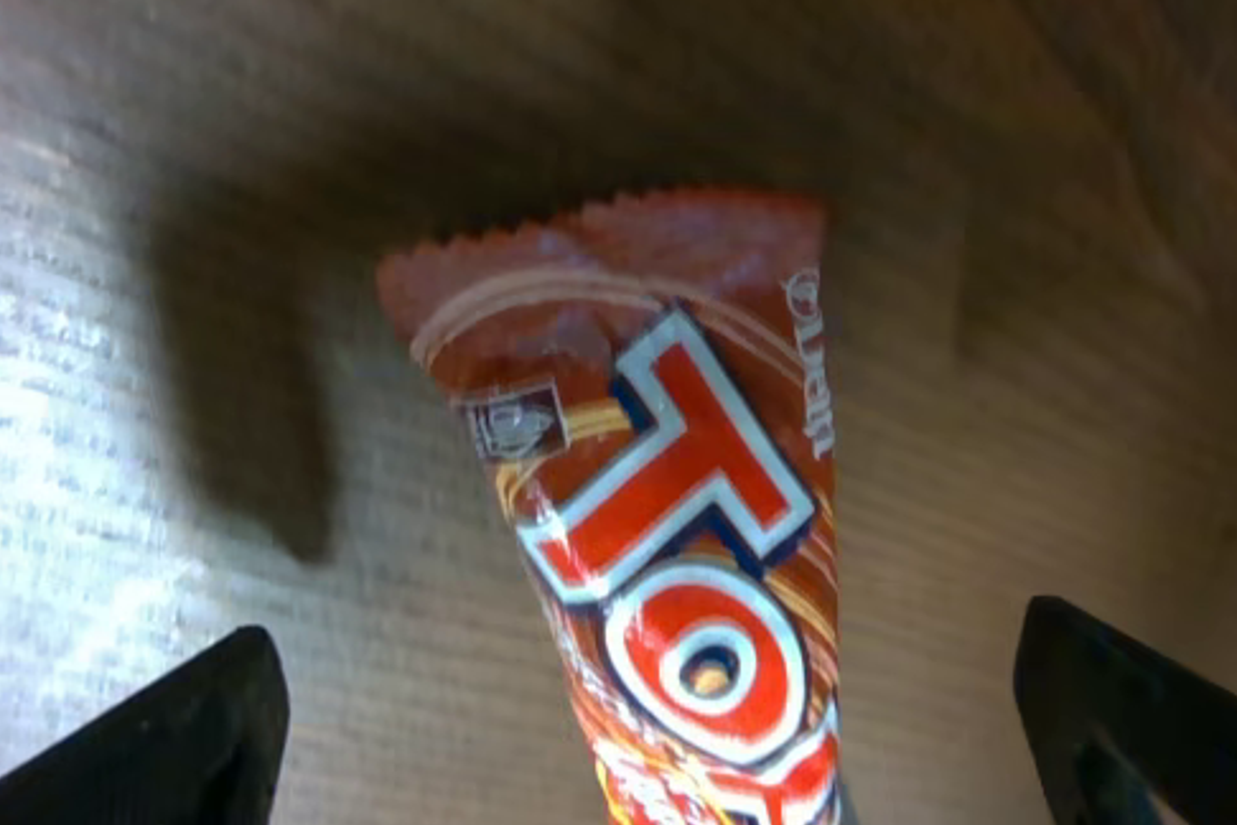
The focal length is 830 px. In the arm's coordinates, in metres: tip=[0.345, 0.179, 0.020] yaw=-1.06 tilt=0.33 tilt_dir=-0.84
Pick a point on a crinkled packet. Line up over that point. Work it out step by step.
Crinkled packet: at (614, 327)
Spot straight below the gripper: (613, 652)
Error right in the image ≈ 0.001 m
Error up in the image ≈ 0.039 m
Image right, in the arm's axes = (cos(yaw), sin(yaw)) = (cos(-1.06), sin(-1.06)) = (0.489, -0.872)
Image up, in the arm's axes = (-sin(yaw), cos(yaw)) = (0.872, 0.489)
Move = error right × image right + error up × image up = 0.001 × (0.489, -0.872) + 0.039 × (0.872, 0.489) = (0.034, 0.018) m
New position = tip + move = (0.345, 0.179) + (0.034, 0.018) = (0.379, 0.197) m
Distance to move = √(0.034² + 0.018²) = 0.038 m
Lined up before the move (within 0.02 m)? 0.038 ≥ 0.02, so no
